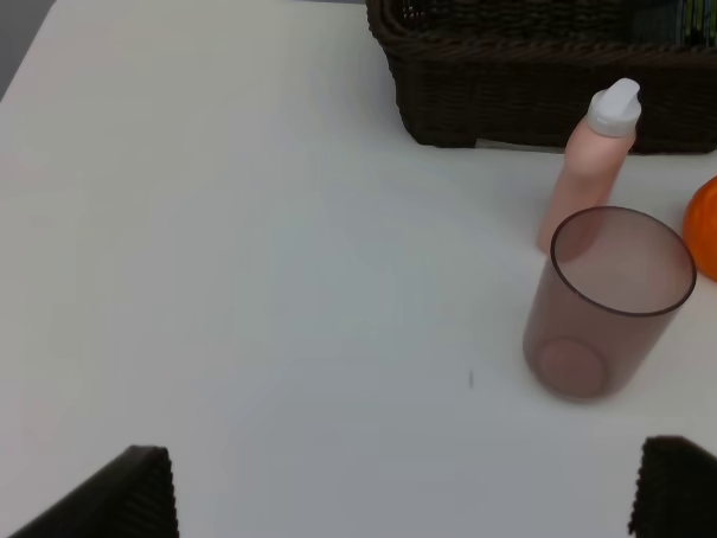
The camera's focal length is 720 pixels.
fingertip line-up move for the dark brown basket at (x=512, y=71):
right by 8 cm; up by 2 cm
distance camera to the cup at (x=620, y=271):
38 cm
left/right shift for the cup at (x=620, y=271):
right by 12 cm
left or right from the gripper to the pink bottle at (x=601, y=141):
right
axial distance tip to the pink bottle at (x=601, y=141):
30 cm
